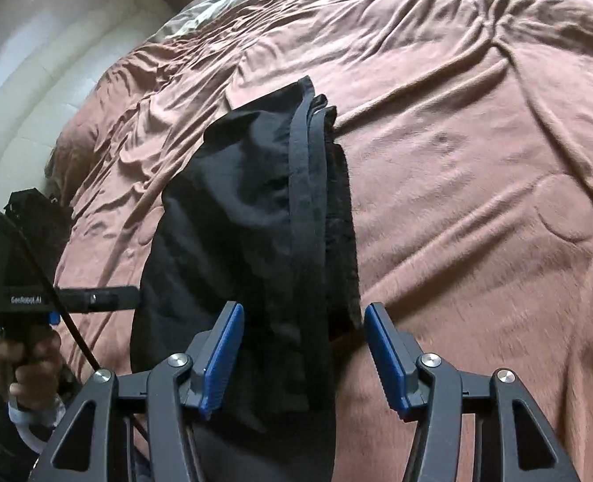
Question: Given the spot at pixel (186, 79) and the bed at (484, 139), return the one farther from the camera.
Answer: the spot at pixel (186, 79)

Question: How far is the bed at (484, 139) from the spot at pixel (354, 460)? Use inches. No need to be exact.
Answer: 10 in

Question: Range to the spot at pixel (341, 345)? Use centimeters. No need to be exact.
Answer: 17 cm

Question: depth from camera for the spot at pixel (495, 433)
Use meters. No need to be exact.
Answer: 0.05 m

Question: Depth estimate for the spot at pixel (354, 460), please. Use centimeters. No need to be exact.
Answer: 12 cm

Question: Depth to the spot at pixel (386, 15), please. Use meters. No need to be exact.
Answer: 0.28 m

